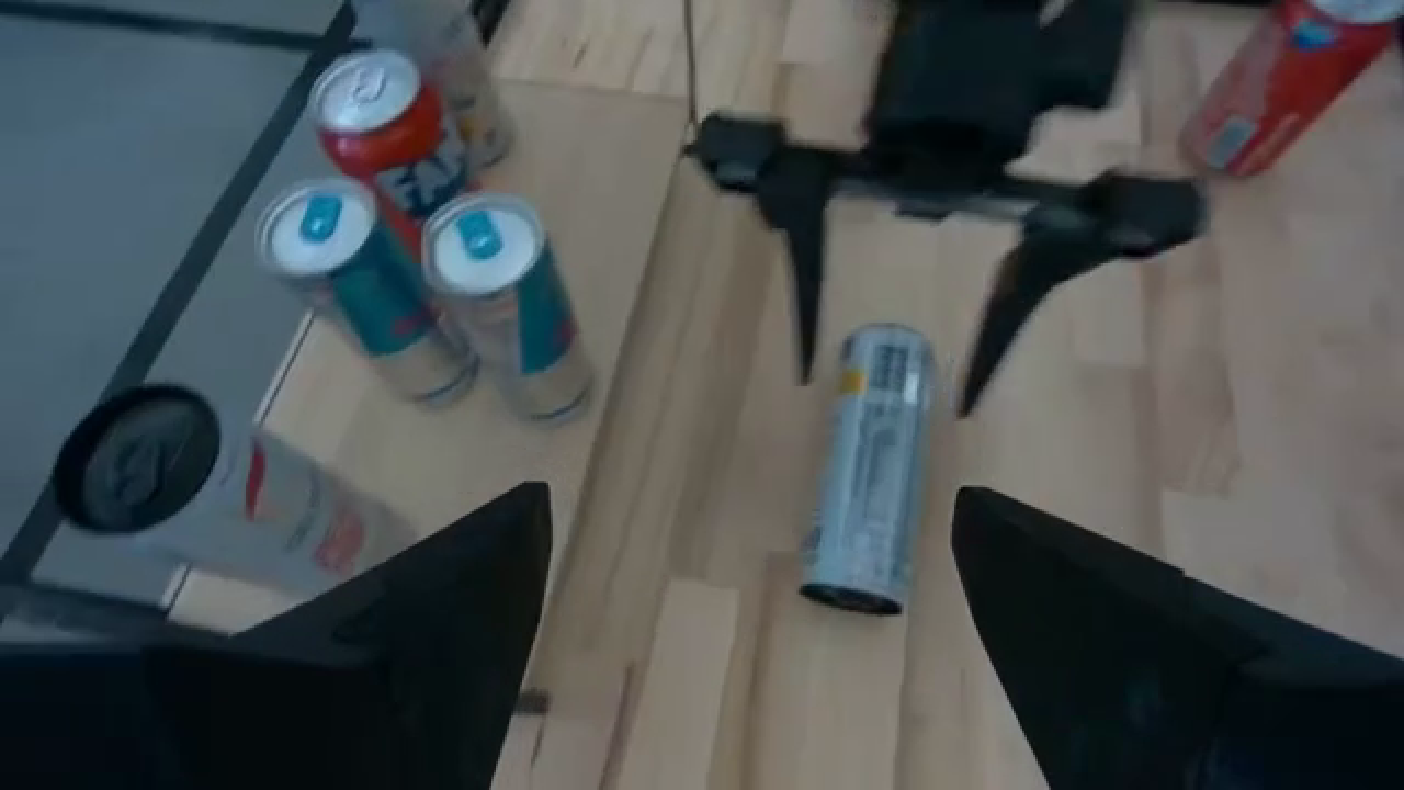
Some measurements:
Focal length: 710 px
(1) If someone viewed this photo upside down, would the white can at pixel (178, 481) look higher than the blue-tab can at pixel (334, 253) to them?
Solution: yes
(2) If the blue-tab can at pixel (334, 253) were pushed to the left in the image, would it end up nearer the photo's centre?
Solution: no
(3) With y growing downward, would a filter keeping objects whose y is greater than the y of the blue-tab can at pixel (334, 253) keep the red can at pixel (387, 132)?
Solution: no
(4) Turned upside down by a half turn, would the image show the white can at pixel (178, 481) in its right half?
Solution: yes
